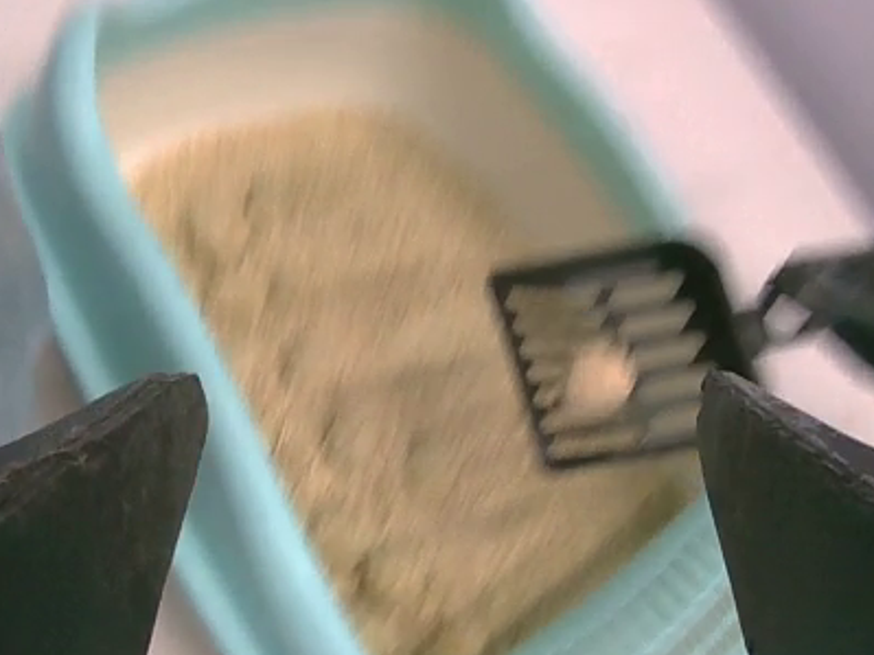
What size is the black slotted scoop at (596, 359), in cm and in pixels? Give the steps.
True size ≈ 10.4 cm
Edges: (517, 375), (739, 332)
Size in pixels = √((739 − 517)² + (375 − 332)²) = 226 px
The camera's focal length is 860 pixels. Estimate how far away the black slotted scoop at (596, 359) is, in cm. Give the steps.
Depth = focal length × true size ÷ size in pixels = 860 × 10.4 ÷ 226 = 39.6 cm
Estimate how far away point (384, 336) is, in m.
0.520
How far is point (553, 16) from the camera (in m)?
0.741
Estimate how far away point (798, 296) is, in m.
0.399
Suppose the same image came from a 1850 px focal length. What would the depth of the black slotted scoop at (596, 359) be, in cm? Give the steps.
Depth = focal length × true size ÷ size in pixels = 1850 × 10.4 ÷ 226 = 85.1 cm
